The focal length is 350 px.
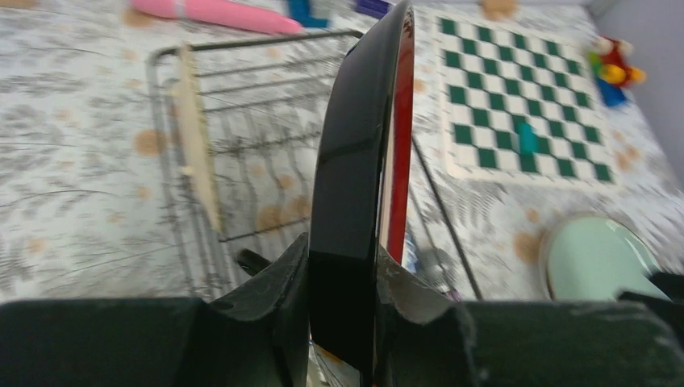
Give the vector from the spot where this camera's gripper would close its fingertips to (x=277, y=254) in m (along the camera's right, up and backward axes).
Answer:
(-0.079, -0.051, -0.274)

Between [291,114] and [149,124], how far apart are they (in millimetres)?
185

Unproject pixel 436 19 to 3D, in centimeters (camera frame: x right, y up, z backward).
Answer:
(16.9, 32.3, -62.6)

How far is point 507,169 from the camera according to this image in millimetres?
546

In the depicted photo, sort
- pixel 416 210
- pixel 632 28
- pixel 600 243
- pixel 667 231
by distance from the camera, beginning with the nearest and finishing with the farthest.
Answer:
pixel 416 210 → pixel 600 243 → pixel 667 231 → pixel 632 28

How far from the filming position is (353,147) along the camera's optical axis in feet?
0.36

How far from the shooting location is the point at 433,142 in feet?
1.75

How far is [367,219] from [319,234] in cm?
1.8

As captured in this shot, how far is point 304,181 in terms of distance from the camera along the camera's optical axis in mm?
464

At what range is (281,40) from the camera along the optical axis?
1.747ft

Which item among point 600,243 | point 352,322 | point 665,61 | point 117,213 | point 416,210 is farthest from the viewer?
point 665,61

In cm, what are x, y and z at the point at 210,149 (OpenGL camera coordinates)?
(-17.3, 6.2, -45.0)

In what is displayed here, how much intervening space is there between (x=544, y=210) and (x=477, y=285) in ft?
0.57

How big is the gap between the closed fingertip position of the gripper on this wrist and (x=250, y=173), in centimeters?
32.8

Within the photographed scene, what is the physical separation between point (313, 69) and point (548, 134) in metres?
0.41

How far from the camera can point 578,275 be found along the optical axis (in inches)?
20.02

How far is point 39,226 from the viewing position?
37.7 cm

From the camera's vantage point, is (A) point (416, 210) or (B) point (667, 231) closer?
(A) point (416, 210)

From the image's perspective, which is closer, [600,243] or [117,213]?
[117,213]

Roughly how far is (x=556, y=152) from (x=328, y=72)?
0.40 metres

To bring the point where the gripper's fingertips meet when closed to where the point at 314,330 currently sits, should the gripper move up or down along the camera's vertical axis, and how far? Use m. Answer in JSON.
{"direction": "down", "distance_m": 0.025}

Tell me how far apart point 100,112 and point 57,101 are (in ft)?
0.16

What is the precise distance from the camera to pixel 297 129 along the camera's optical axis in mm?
488

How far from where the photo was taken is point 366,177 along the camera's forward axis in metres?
0.10

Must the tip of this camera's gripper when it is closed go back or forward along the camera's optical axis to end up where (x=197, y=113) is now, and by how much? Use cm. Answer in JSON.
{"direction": "forward", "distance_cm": 9.9}

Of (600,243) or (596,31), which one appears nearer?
(600,243)

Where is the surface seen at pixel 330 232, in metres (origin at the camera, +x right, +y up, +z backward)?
(-0.004, -0.011, -0.110)
